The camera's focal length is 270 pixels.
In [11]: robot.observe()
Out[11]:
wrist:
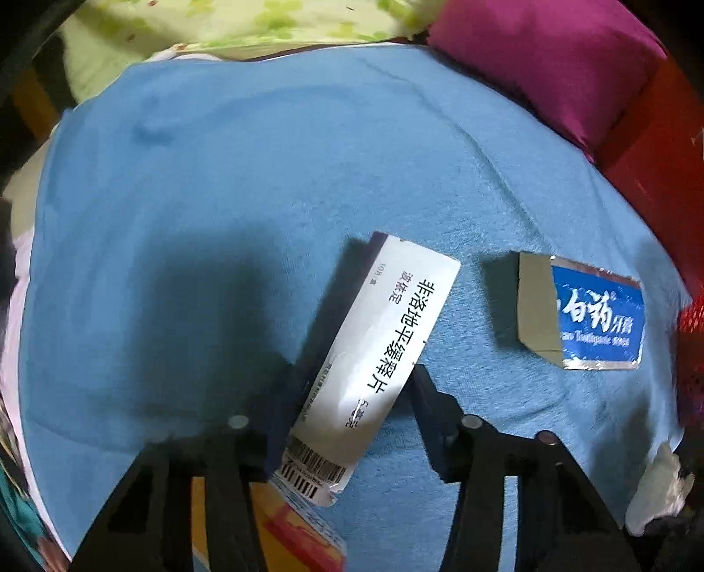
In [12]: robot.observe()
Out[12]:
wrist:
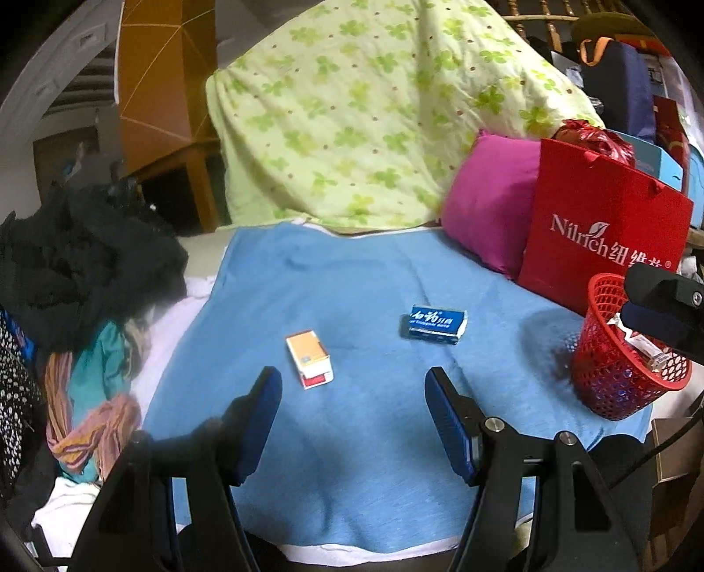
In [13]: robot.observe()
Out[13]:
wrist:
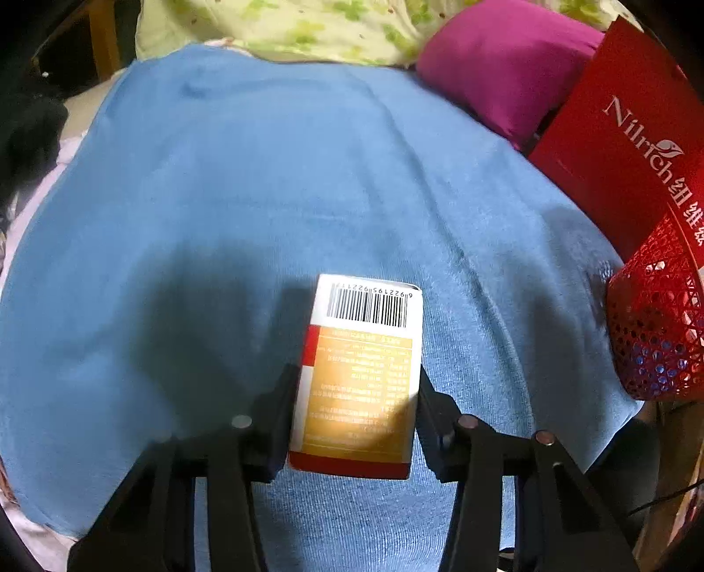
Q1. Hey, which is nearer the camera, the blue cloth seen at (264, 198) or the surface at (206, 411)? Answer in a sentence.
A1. It looks like the surface at (206, 411) is nearer.

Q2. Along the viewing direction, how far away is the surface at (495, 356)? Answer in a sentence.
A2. The camera is 15.9cm from the surface at (495, 356).

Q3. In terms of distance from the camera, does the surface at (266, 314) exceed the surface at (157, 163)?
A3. no

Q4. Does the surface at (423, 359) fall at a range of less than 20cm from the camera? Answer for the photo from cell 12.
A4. no

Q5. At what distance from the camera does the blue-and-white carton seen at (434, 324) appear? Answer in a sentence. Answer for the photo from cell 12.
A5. It's about 40.5cm away.

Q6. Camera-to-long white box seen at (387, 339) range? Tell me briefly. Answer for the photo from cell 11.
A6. About 10.4cm from the camera.

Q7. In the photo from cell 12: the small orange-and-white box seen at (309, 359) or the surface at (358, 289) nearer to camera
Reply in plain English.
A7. The small orange-and-white box seen at (309, 359), by the look of it.

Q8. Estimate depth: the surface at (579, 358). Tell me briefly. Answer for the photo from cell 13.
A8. Estimated at 17.0cm.

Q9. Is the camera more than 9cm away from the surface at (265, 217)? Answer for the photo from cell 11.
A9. yes

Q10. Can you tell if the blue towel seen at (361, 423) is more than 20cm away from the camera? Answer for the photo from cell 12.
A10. yes

